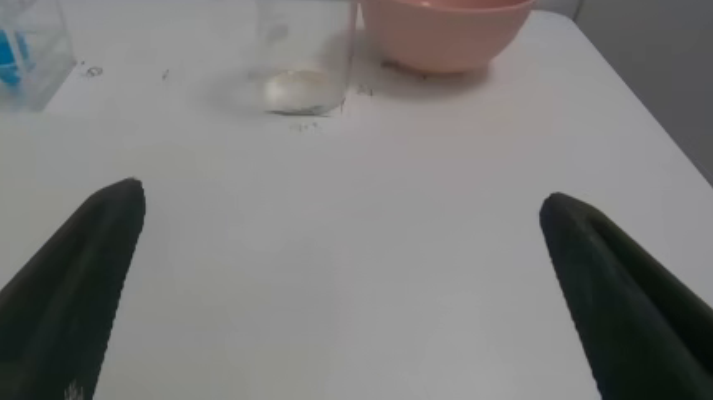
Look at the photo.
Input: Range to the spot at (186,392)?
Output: 23.0 cm
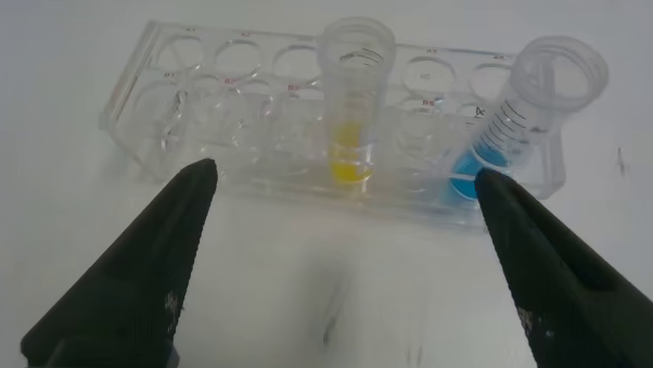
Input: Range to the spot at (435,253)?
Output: 22.3 cm
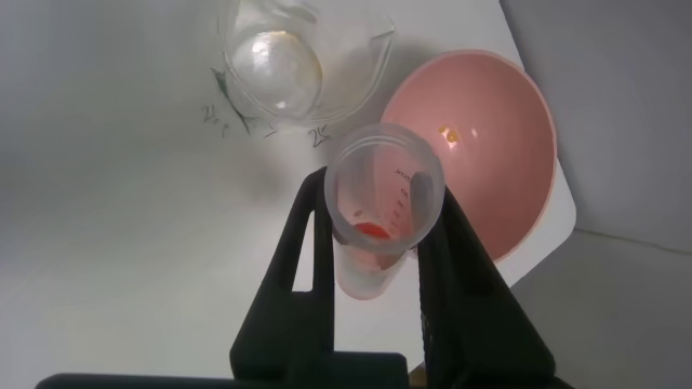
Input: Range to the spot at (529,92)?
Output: 24.8 cm
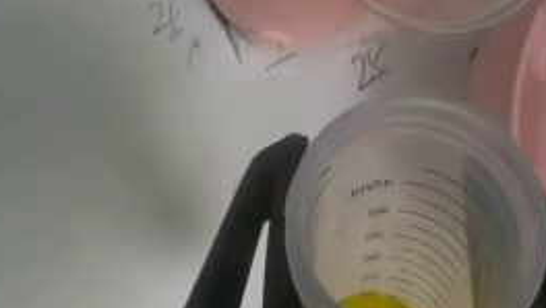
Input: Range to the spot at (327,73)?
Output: 26.0 cm
